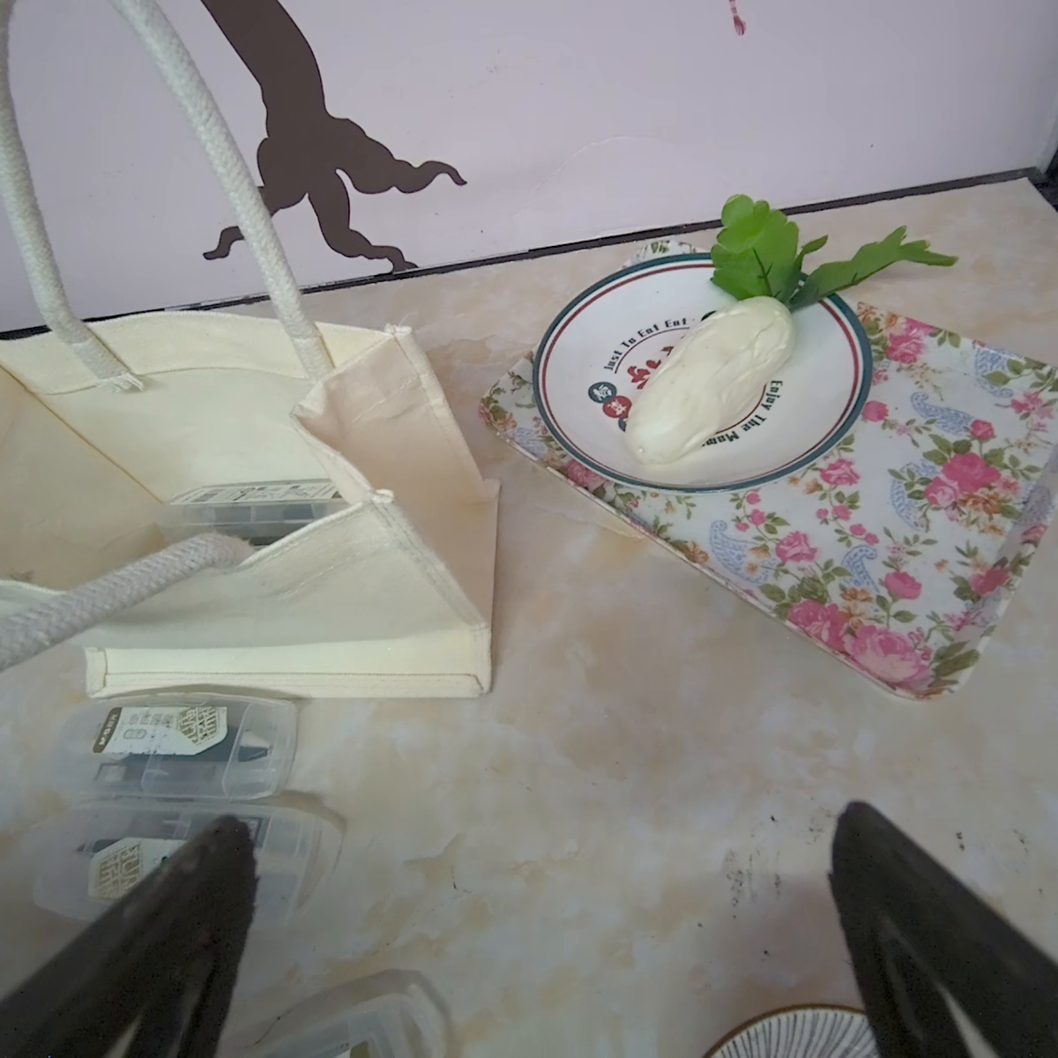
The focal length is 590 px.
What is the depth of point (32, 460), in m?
0.293
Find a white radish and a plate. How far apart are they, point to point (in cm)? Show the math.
White radish: at (702, 391), depth ~ 32.1 cm
Plate: at (626, 321), depth ~ 41.8 cm
Gap in the image plane ~ 6.9 cm
Depth gap = 41.8 - 32.1 = 9.7 cm
Total distance = sqrt(gap in the image plane**2 + depth gap**2) = sqrt(6.9**2 + 9.7**2) = 11.9 cm
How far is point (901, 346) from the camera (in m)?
0.372
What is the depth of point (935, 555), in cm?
30.0
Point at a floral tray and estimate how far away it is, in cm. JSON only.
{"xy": [878, 548], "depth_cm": 30.6}
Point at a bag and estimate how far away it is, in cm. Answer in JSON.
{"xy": [85, 420], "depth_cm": 31.0}
